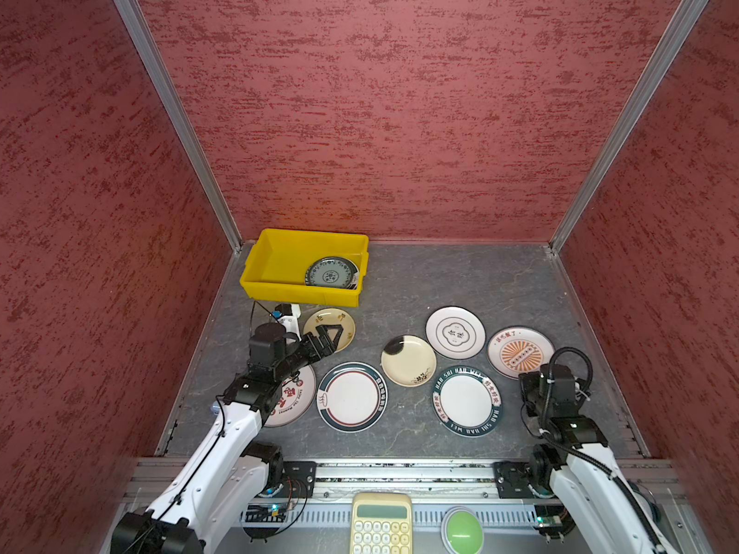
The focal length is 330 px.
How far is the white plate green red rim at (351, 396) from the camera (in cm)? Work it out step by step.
Edge pixels: (351, 360), (351, 433)
Real size ≈ 18.4 cm
Size in the image = 433 - 360 = 73 px
Distance = focal length · real size / size in the image = 330 · 18.4 / 73 = 83.2 cm
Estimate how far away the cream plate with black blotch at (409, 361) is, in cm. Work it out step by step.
Edge pixels: (409, 335), (409, 387)
Real size ≈ 14.5 cm
Size in the image = 387 - 335 = 52 px
Distance = focal length · real size / size in the image = 330 · 14.5 / 52 = 92.0 cm
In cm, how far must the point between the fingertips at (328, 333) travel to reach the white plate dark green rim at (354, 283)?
31.0
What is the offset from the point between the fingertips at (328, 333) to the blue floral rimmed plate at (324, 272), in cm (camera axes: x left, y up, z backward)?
6.4, 15.3, -31.8
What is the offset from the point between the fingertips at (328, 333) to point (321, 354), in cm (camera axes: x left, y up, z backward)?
-0.3, -2.8, 10.3
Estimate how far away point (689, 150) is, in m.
0.752
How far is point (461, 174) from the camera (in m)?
1.052
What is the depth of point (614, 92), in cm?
88.2
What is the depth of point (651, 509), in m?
0.682
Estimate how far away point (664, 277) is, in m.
0.805
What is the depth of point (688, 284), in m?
0.745
